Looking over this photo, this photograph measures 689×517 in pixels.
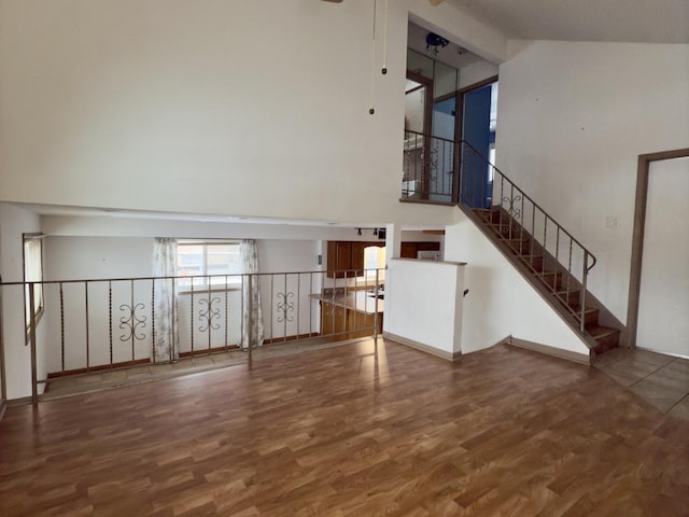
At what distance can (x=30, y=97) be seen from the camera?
8.95ft

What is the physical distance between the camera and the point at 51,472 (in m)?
2.12

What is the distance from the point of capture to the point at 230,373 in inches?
143

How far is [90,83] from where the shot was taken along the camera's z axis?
2916 mm

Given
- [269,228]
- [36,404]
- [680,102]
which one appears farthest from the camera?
[269,228]

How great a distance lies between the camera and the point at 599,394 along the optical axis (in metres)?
3.35

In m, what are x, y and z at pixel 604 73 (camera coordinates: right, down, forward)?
(3.50, -2.48, 4.97)

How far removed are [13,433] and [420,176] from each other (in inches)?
262

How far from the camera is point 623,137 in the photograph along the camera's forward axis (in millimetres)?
4773

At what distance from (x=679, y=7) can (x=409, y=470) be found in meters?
5.24

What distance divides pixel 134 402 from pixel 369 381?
6.64ft

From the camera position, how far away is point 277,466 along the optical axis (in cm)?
222

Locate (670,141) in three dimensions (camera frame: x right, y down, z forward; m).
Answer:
(3.86, -1.39, 4.38)

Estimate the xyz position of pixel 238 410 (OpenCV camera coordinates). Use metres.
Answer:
(-0.83, 1.20, 2.90)

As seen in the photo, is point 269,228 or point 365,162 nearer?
point 365,162

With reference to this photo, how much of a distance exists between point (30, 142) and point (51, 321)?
484cm

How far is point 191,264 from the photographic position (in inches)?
297

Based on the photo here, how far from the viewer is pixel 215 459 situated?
2.28 meters

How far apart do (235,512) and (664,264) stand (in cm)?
527

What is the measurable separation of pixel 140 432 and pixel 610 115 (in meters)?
6.28

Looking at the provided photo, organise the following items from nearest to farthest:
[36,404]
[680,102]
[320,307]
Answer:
1. [36,404]
2. [680,102]
3. [320,307]

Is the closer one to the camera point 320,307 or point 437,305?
point 437,305

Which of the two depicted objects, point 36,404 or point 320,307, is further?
point 320,307
